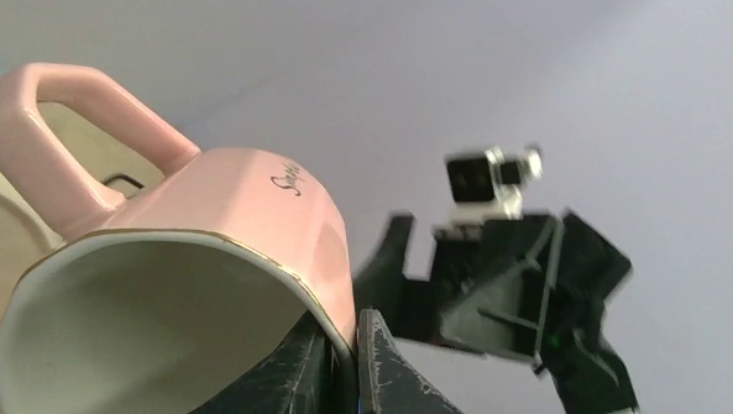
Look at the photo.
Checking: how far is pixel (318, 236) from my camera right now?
0.141 meters.
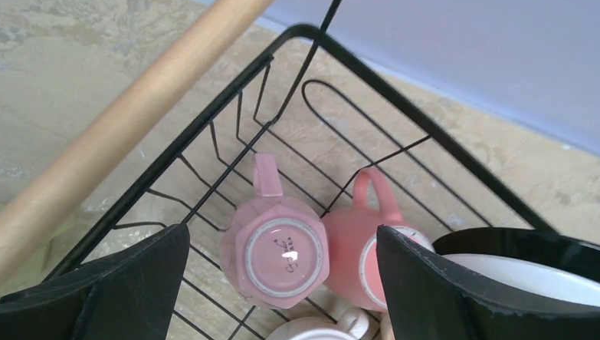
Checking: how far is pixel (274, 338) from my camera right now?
0.285 meters.
